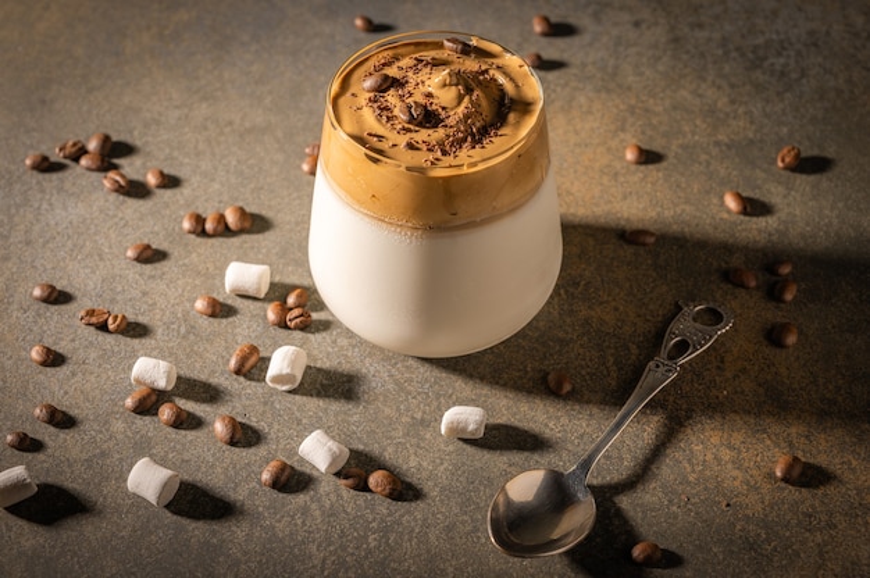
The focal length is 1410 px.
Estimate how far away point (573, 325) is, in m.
0.505
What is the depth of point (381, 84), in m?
0.441
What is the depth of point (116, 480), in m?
0.463
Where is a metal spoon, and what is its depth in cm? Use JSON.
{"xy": [567, 495], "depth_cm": 45.2}
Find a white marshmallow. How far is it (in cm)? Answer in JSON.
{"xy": [153, 482], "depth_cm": 45.4}
